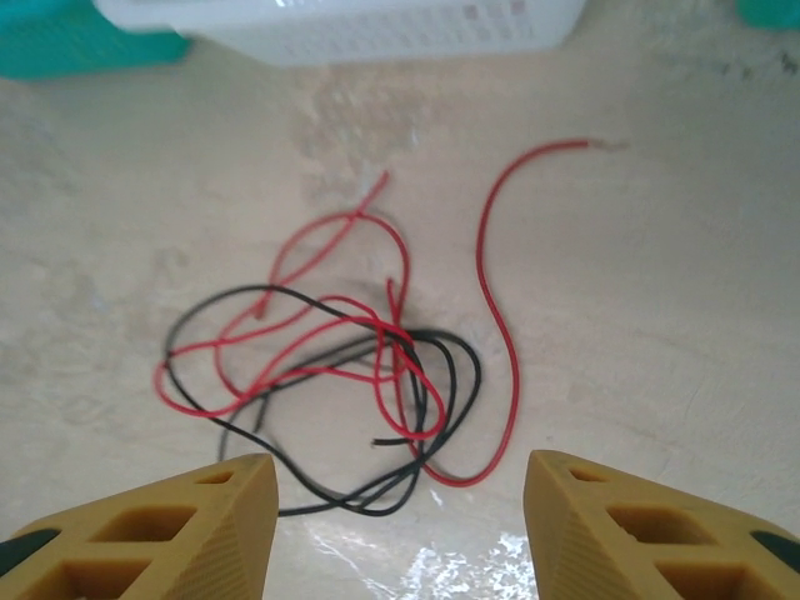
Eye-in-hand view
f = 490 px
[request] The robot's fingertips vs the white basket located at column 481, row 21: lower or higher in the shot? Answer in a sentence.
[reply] In the shot, the robot's fingertips appear lower than the white basket located at column 481, row 21.
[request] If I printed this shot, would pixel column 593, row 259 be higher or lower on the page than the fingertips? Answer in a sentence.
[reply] In the shot, pixel column 593, row 259 appears higher than the fingertips.
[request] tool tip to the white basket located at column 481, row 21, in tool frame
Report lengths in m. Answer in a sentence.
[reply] From the current fingertip position, the white basket located at column 481, row 21 is reached by moving 0.036 m to the right, 0.084 m up and 0.188 m forward.
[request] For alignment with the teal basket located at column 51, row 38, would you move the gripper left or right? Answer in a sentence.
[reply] With respect to the fingers, the teal basket located at column 51, row 38 is located on the left.
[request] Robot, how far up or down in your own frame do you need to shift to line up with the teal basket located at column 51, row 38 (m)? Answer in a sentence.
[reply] The up/down move of the end effector in its own frame that lines it up with the teal basket located at column 51, row 38 is 0.080 m up.
